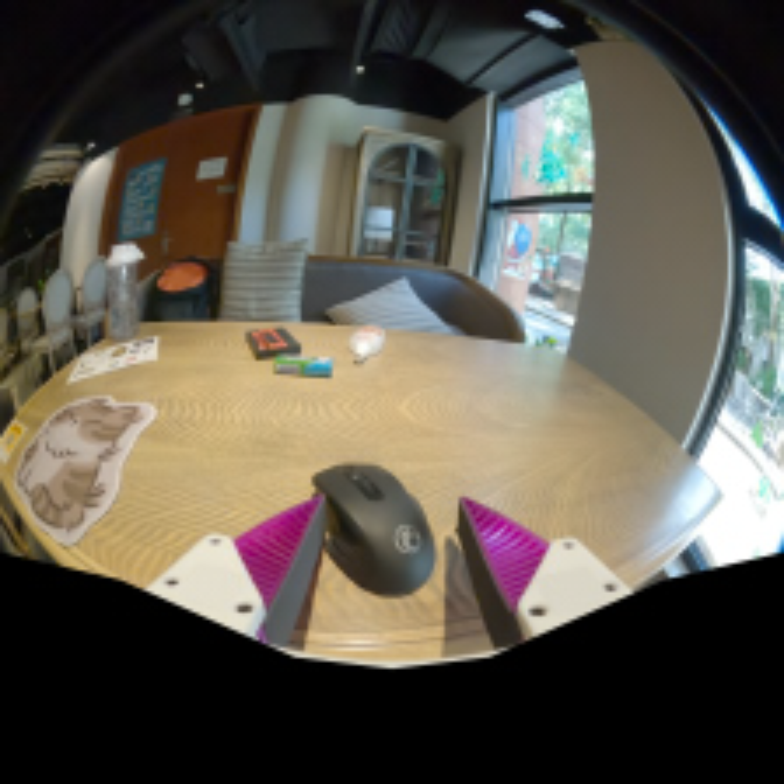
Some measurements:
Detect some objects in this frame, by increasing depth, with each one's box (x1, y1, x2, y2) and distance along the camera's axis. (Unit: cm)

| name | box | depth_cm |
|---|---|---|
| white small object | [147, 536, 266, 637] | 7.2 |
| black computer mouse | [312, 466, 434, 595] | 16.8 |
| black and red box | [245, 329, 301, 360] | 50.2 |
| white small object | [350, 326, 385, 364] | 54.5 |
| striped pillow | [217, 238, 308, 322] | 131.9 |
| striped pillow | [326, 276, 455, 332] | 138.3 |
| dark leather sofa | [140, 256, 525, 343] | 153.1 |
| white printed paper | [196, 158, 228, 182] | 190.6 |
| glass door cabinet | [354, 130, 455, 266] | 209.8 |

